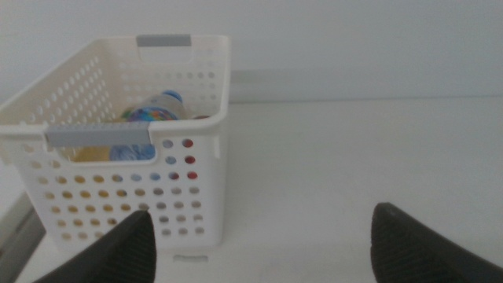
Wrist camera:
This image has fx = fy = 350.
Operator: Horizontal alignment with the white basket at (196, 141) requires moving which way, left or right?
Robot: left
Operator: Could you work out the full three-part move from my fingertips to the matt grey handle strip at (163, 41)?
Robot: 12.0 cm left, 1.9 cm up, 39.6 cm forward
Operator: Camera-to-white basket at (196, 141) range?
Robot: approx. 26.4 cm
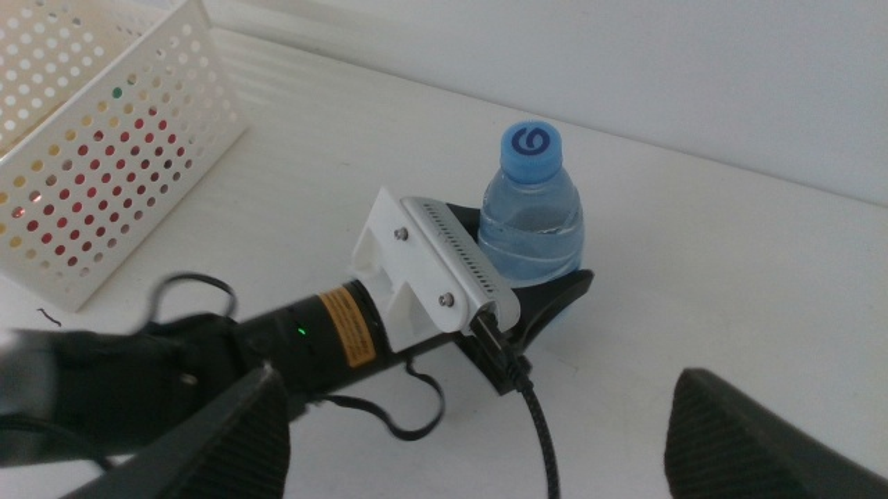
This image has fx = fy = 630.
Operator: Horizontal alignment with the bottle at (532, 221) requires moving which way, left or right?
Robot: right
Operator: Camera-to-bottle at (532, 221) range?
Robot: approx. 34.3 cm
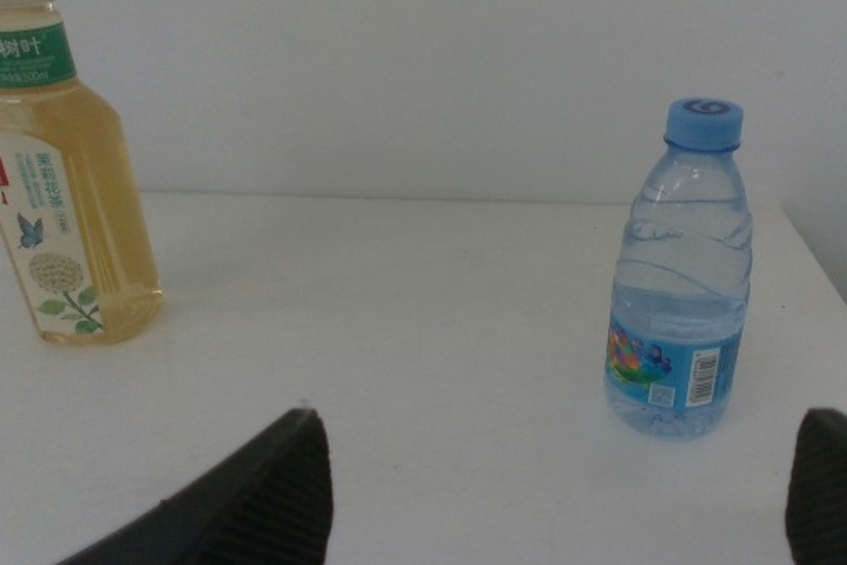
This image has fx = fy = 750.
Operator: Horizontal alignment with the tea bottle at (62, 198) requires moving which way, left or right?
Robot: left
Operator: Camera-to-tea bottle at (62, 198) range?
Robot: approx. 39.7 cm
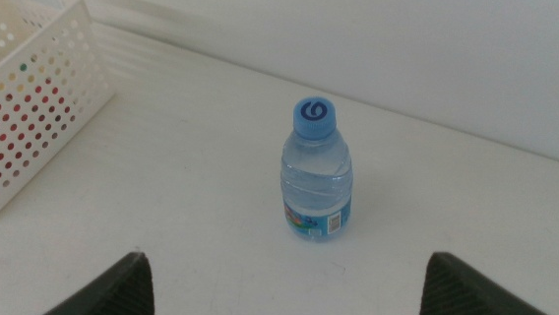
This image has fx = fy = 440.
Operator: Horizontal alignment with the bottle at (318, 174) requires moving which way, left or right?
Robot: right
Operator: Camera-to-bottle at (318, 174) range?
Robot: approx. 35.3 cm
